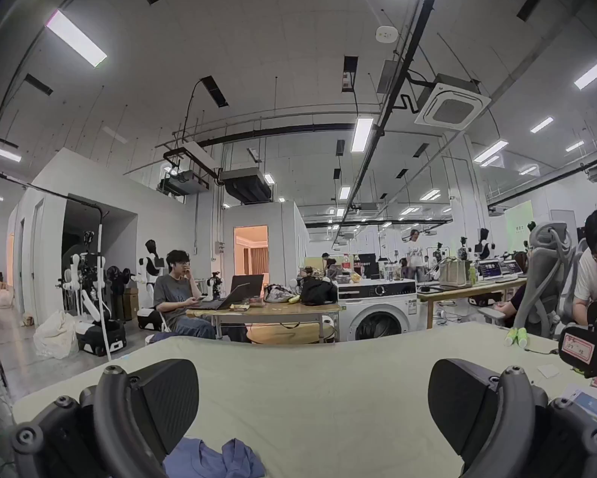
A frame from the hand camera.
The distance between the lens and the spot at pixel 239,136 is 402 centimetres.
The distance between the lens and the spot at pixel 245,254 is 685 centimetres.
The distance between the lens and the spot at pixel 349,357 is 83 centimetres.
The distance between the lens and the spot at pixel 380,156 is 761 centimetres.
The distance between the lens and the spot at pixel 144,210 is 430 centimetres.
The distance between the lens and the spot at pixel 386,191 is 896 centimetres.
